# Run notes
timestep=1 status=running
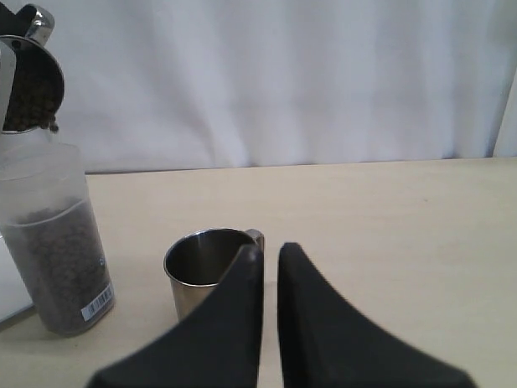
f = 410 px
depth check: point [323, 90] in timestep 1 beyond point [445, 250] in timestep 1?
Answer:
Yep
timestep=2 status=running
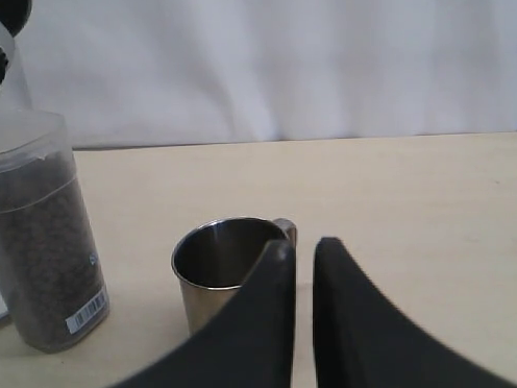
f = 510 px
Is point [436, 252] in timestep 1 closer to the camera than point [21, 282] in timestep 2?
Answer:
Nope
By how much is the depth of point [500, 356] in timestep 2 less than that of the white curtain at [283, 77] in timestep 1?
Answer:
0.257 m
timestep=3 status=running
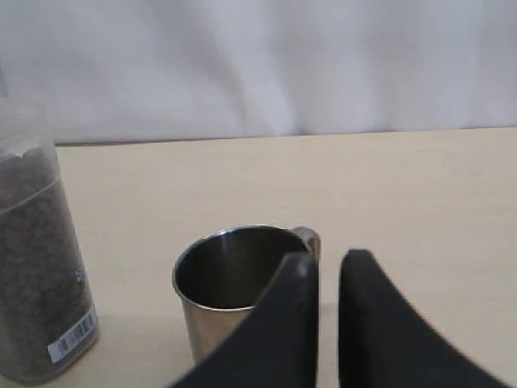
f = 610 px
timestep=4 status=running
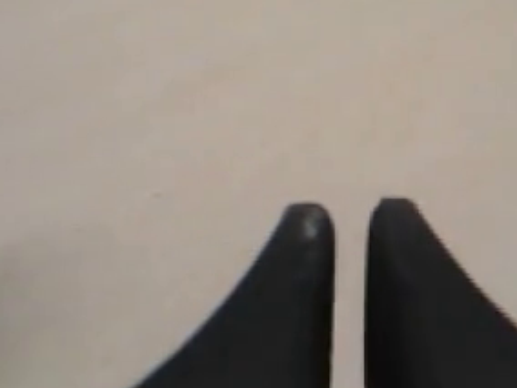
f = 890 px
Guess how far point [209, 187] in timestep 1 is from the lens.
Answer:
Roughly 0.662 m
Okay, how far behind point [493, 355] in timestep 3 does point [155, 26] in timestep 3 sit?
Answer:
Roughly 0.276 m
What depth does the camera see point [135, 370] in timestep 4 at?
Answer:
Roughly 0.369 m
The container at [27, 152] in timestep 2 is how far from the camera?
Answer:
Roughly 0.351 m
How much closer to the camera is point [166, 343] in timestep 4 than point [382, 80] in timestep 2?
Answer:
0.249 m
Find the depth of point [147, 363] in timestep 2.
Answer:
Roughly 0.398 m
